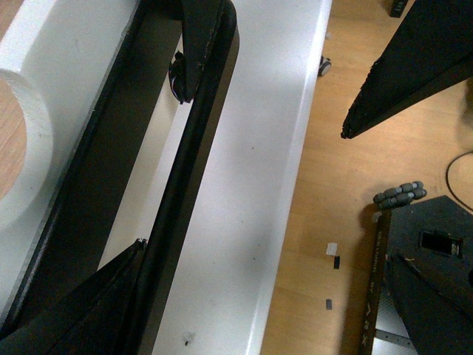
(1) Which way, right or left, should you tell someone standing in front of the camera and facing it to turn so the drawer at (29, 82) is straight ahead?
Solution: right
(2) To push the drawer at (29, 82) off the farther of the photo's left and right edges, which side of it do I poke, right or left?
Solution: left
